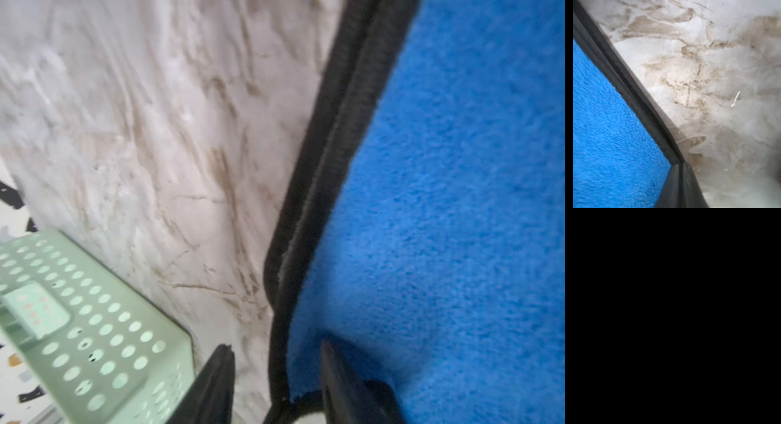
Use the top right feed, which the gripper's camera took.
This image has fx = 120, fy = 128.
Left of the end effector or right of it, where's the hem located at (x=629, y=86)? Left.
Guess how far the hem located at (x=629, y=86) is from the lens. Use m. About 0.110 meters.
If I want the jaws centered on the hem located at (x=629, y=86) vertically in the wrist view, how far up or down do I go? Use m. Up by 0.052 meters.
